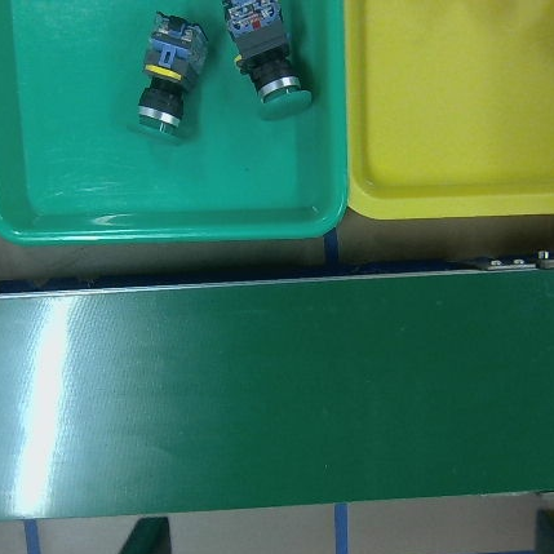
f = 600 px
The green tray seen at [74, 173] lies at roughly four hundred thirty millimetres from the camera.
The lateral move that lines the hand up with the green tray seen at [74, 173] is one hundred seventy-eight millimetres left.
